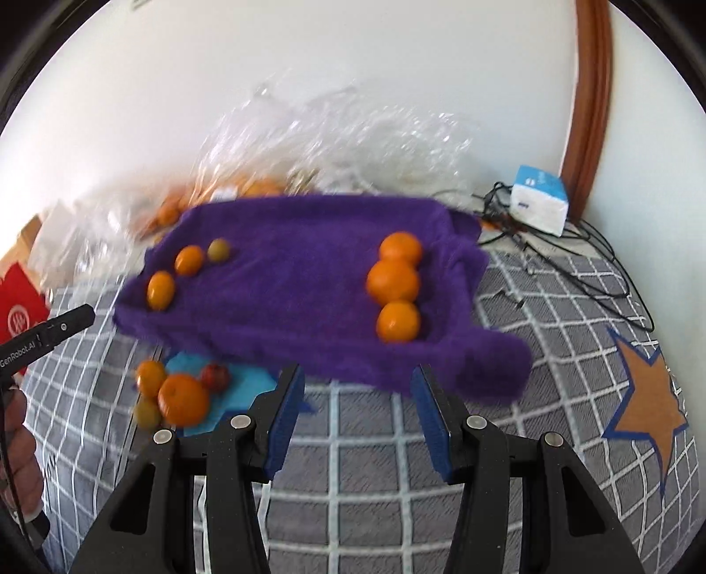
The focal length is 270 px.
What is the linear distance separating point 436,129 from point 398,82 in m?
0.129

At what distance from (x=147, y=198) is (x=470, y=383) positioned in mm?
506

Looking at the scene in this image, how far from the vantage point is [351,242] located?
290mm

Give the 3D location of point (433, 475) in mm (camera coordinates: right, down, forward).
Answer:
(46, 107, 138)

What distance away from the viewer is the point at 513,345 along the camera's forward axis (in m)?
0.159

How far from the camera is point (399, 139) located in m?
0.327

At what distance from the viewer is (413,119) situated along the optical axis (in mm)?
294

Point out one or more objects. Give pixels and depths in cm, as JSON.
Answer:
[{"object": "white-and-blue box", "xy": [540, 205], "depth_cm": 29.8}]

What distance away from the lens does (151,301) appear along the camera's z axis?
0.218m

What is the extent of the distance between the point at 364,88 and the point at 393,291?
1.123 ft

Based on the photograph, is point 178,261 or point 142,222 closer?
point 178,261

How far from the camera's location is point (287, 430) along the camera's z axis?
8.1 cm

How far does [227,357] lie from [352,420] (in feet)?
0.350

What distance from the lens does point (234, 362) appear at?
19.3 cm

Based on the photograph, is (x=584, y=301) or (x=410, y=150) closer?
(x=584, y=301)

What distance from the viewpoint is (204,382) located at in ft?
0.553

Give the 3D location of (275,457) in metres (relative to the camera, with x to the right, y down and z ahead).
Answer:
(-0.024, 0.046, 0.067)

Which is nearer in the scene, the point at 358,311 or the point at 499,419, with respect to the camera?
the point at 499,419
